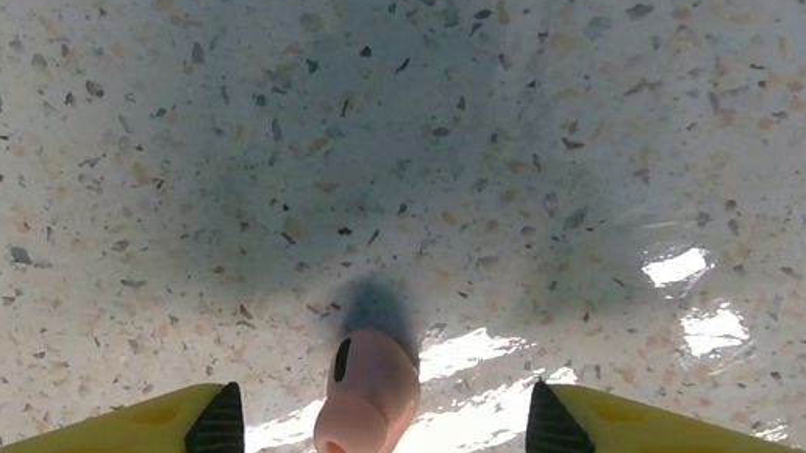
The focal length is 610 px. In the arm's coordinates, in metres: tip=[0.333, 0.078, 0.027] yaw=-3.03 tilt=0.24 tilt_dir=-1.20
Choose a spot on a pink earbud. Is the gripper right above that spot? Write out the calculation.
Pink earbud: pixel (367, 411)
Going straight down, the gripper lands at: (385, 408)
Gap right in the picture ≈ -0.003 m
Gap up in the picture ≈ 0.000 m
Picture right, in the arm's axes = (cos(yaw), sin(yaw)) = (cos(-3.03), sin(-3.03)) = (-0.994, -0.111)
Picture up, in the arm's axes = (-sin(yaw), cos(yaw)) = (0.111, -0.994)
Move = gap right · picture right + gap up · picture up = -0.003 · (-0.994, -0.111) + 0.000 · (0.111, -0.994) = (0.003, 0.000) m
New position = tip + move = (0.333, 0.078) + (0.003, 0.000) = (0.336, 0.078) m
Length of the move = √(0.003² + 0.000²) = 0.003 m
Lined up (within 0.02 m)? 0.003 < 0.02, so yes
